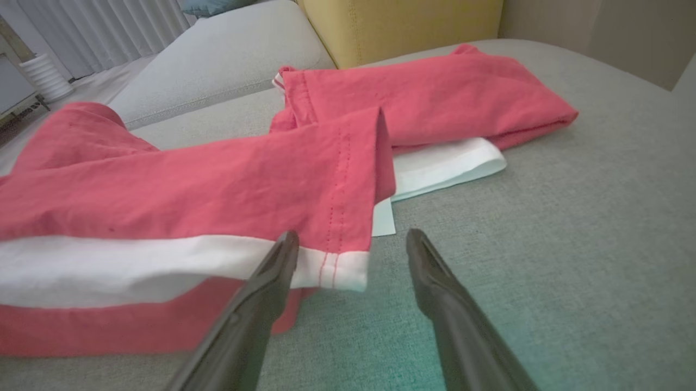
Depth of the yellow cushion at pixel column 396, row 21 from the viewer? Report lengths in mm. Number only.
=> 456
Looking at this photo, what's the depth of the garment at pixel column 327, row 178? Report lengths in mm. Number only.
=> 113
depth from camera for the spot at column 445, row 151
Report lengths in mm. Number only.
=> 188
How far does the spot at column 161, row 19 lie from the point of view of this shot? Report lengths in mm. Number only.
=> 2851
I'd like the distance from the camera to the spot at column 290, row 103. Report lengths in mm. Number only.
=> 195
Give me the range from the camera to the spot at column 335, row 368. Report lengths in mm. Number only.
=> 125
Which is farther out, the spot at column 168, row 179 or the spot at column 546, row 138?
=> spot at column 546, row 138
